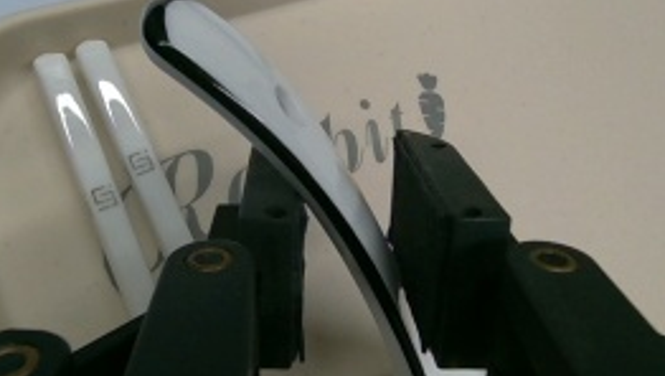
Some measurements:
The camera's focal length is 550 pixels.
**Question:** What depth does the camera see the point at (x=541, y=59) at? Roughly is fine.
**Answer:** Approx. 18 cm

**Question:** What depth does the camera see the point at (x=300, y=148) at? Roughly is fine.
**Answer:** Approx. 8 cm

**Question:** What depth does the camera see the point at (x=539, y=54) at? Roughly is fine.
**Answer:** Approx. 18 cm

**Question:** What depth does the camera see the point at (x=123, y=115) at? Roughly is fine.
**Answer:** Approx. 12 cm

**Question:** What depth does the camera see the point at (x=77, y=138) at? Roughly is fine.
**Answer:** Approx. 12 cm

